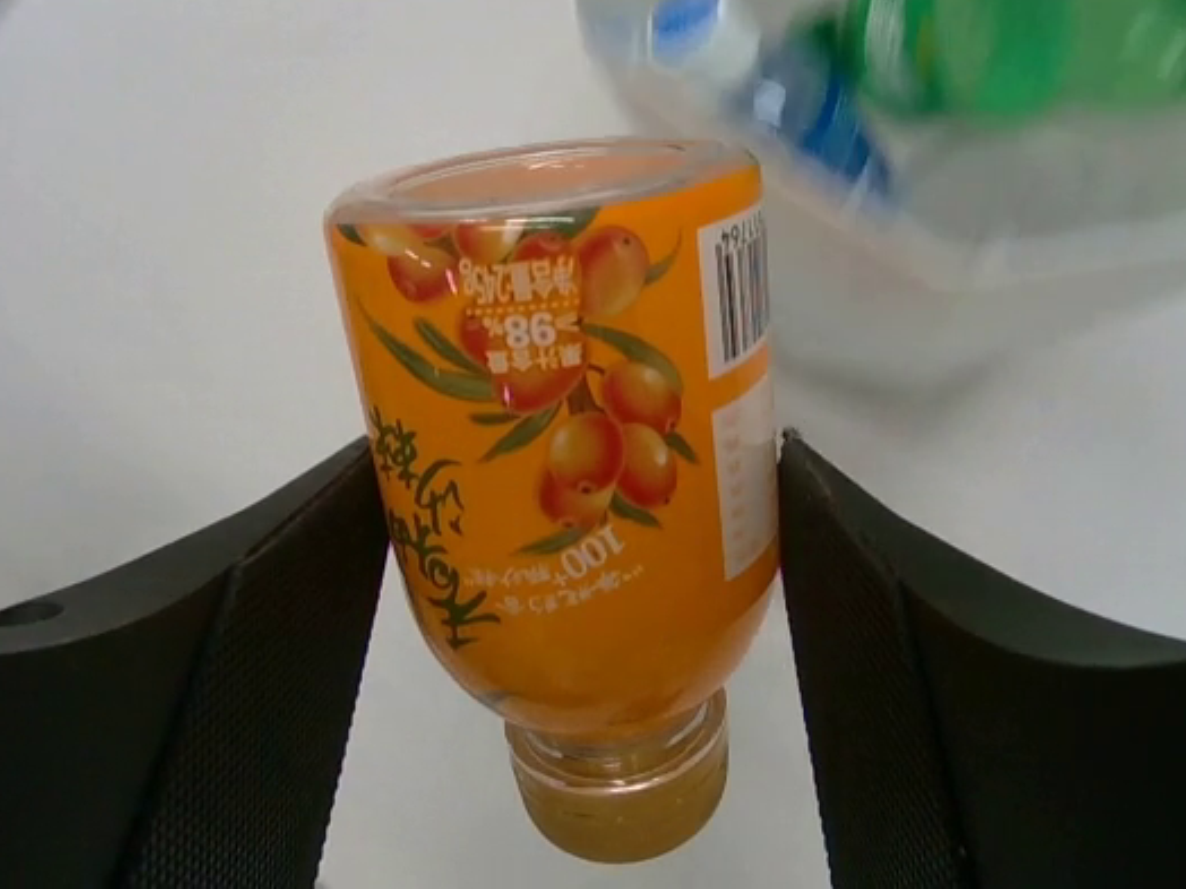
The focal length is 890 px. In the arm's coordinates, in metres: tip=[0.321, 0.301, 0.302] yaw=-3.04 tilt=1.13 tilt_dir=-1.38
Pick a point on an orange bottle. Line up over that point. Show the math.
Orange bottle: pixel (555, 306)
Spot straight below the gripper: (585, 458)
Gap right in the image ≈ 0.008 m (measured parallel to the ground, though from here the point appears left of the landing spot)
Gap up in the image ≈ 0.011 m
Image right, in the arm's axes = (cos(yaw), sin(yaw)) = (cos(-3.04), sin(-3.04)) = (-0.995, -0.101)
Image up, in the arm's axes = (-sin(yaw), cos(yaw)) = (0.101, -0.995)
Move = gap right × image right + gap up × image up = 0.008 × (-0.995, -0.101) + 0.011 × (0.101, -0.995) = (-0.007, -0.012) m
New position = tip + move = (0.321, 0.301) + (-0.007, -0.012) = (0.314, 0.289) m
Length of the move = √((-0.007)² + (-0.012)²) = 0.014 m
Lined up before moving (within 0.02 m)? 0.014 < 0.02, so yes
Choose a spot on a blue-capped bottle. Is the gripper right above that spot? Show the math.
Blue-capped bottle: pixel (795, 75)
Spot straight below the gripper: (585, 458)
Gap right in the image ≈ 0.040 m
Gap up in the image ≈ 0.141 m
Image right, in the arm's axes = (cos(yaw), sin(yaw)) = (cos(-3.04), sin(-3.04)) = (-0.995, -0.101)
Image up, in the arm's axes = (-sin(yaw), cos(yaw)) = (0.101, -0.995)
Move = gap right × image right + gap up × image up = 0.040 × (-0.995, -0.101) + 0.141 × (0.101, -0.995) = (-0.026, -0.144) m
New position = tip + move = (0.321, 0.301) + (-0.026, -0.144) = (0.295, 0.157) m
Length of the move = √((-0.026)² + (-0.144)²) = 0.146 m
Lined up (within 0.02 m)? 0.146 ≥ 0.02, so no
